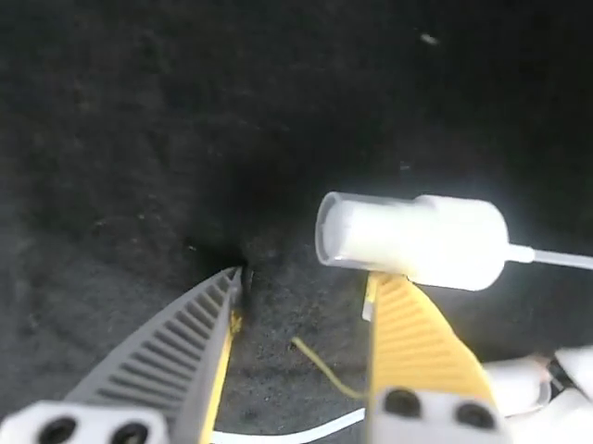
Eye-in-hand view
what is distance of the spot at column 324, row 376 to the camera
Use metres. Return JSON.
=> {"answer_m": 0.160}
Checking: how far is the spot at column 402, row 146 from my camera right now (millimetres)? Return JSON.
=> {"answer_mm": 132}
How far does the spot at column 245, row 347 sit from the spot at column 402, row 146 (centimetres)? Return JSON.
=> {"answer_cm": 8.8}
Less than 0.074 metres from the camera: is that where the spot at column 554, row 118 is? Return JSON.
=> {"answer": false}
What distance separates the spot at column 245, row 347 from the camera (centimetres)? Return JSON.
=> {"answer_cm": 15.2}
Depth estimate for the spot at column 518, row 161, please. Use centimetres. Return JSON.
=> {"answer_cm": 13.7}
